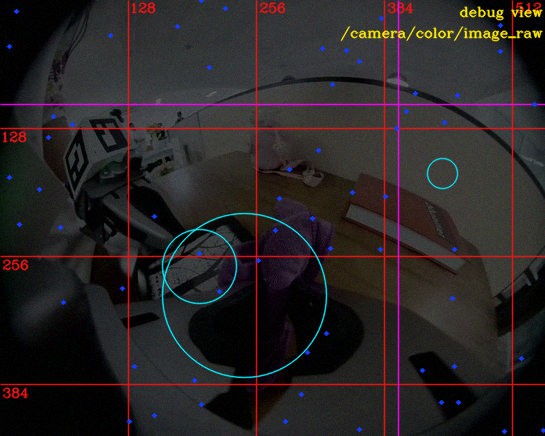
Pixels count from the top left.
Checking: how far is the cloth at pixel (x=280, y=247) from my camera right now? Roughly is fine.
10 cm
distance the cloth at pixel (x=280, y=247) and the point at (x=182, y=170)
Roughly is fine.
53 cm
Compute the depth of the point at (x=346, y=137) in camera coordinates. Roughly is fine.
28 cm
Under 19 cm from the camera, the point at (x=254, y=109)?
no
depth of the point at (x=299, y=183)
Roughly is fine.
30 cm
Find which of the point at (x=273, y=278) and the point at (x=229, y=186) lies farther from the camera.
the point at (x=229, y=186)
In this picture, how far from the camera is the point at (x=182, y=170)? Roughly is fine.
42 cm
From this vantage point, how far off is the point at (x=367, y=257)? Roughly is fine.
15 cm
